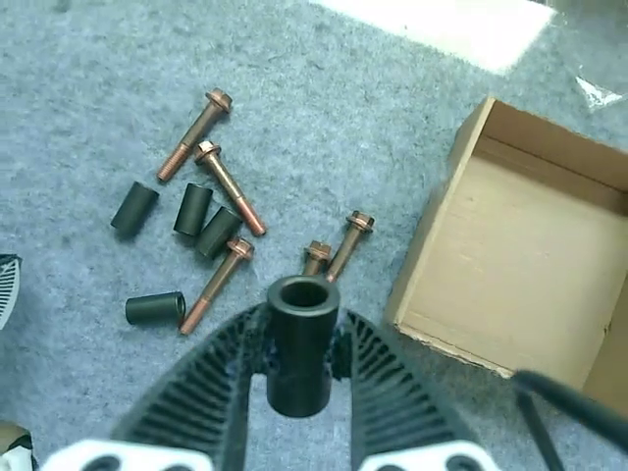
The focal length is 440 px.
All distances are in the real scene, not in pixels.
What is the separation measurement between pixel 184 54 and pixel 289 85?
0.08 m

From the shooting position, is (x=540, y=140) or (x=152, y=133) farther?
(x=152, y=133)

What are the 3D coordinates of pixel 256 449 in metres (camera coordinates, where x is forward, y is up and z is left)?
(0.294, -0.142, 0.046)

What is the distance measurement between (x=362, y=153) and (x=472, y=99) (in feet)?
0.30

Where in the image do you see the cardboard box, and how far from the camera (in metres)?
[521,264], 0.310 metres

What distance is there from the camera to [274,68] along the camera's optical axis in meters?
0.33

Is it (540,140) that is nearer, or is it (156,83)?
(540,140)

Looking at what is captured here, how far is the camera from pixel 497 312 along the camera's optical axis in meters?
0.31

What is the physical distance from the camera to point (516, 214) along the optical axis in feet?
1.03

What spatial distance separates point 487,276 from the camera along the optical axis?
12.15 inches

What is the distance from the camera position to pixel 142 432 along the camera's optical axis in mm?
80

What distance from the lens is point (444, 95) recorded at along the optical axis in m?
0.33

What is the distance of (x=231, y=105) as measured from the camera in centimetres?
32.2

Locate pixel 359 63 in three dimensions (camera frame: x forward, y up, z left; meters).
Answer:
(0.327, 0.128, -0.025)

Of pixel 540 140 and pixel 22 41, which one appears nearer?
pixel 540 140

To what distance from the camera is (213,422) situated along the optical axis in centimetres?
8.5

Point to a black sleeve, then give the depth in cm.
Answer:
(302, 294), 12.3 cm

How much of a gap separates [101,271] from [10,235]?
2.72 inches
